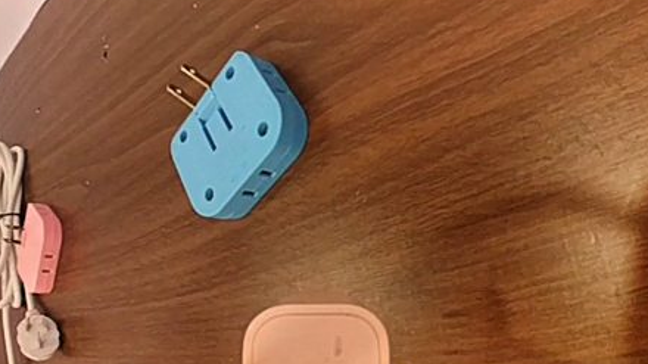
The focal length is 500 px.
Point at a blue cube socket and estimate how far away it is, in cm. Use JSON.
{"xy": [245, 134], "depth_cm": 20.4}
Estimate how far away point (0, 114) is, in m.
0.533
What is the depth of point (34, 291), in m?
0.340
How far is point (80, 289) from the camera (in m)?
0.316
